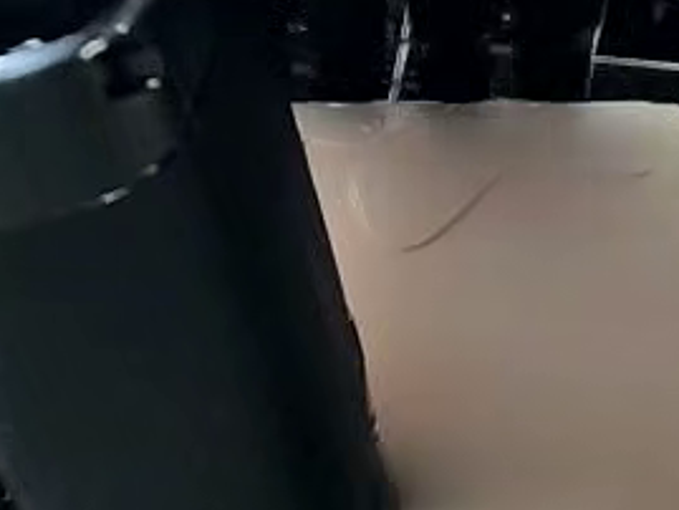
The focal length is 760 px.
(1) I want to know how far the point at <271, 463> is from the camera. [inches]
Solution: 3.1 inches
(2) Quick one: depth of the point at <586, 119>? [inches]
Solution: 4.8 inches
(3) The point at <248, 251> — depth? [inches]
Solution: 2.6 inches
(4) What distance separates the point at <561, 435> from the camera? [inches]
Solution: 4.4 inches
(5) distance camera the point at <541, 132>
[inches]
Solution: 4.7 inches
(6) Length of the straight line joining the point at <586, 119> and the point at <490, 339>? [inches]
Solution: 1.6 inches
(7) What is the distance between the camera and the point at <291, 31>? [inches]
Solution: 4.8 inches
